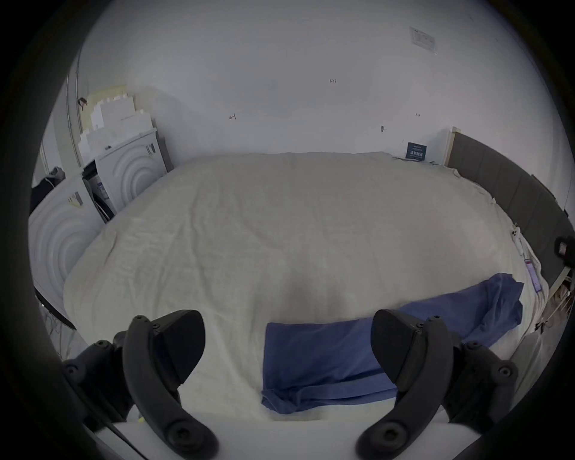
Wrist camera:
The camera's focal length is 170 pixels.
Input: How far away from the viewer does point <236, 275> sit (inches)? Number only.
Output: 12.6
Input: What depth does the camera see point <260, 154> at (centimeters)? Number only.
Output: 97.1
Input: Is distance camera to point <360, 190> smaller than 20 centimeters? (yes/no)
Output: No.
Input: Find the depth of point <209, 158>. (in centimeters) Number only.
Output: 100.8
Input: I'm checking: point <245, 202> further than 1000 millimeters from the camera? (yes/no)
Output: No.
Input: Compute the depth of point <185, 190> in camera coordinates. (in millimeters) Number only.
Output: 640
